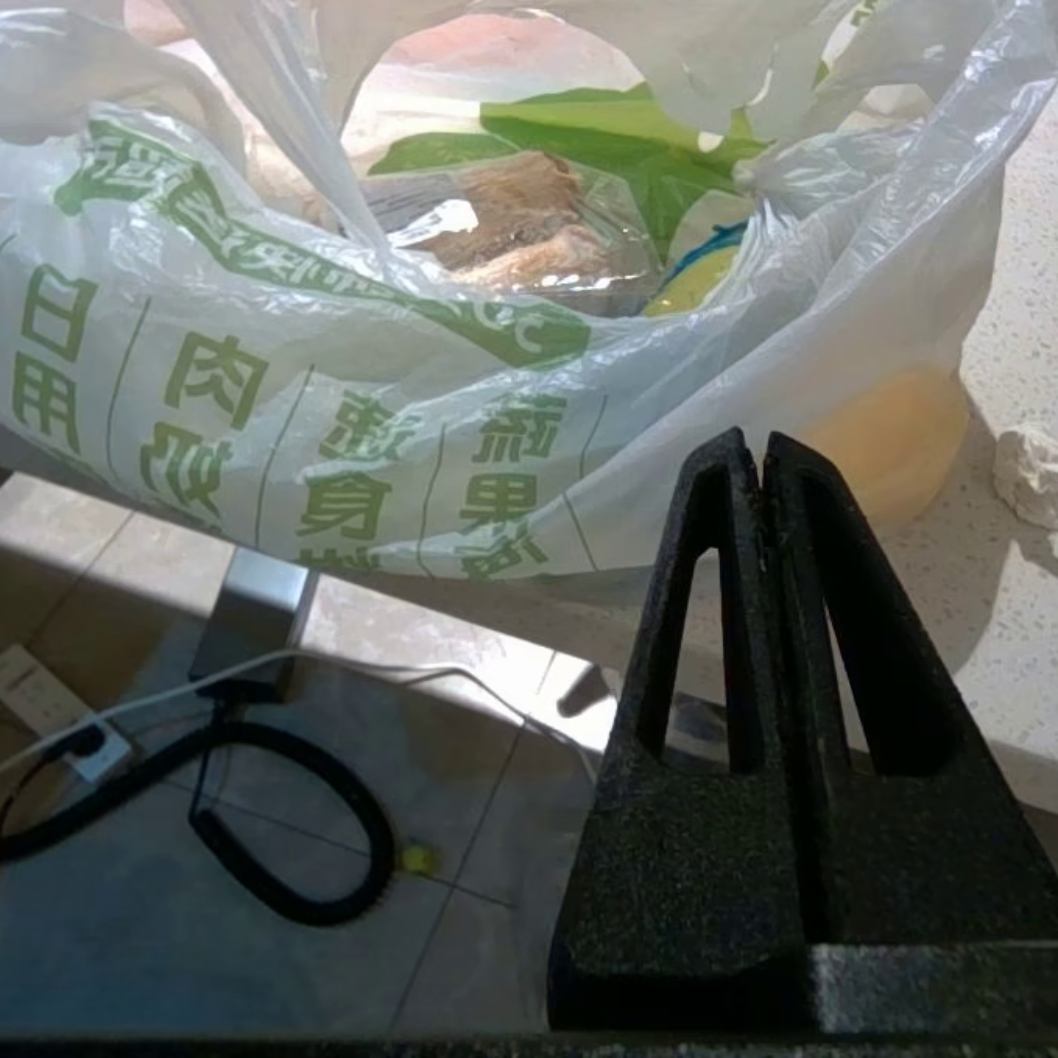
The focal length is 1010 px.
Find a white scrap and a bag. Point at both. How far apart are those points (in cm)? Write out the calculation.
White scrap: at (1038, 463), depth ≈ 42.5 cm
Bag: at (394, 421), depth ≈ 31.6 cm
Gap in the image plane ≈ 24.2 cm
Depth gap = 42.5 − 31.6 = 10.9 cm
Straight-line distance = √(gap in the image plane² + depth gap²) = √(24.2² + 10.9²) = 26.5 cm
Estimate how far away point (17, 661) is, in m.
1.222
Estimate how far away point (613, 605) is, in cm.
35.8
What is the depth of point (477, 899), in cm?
108.3
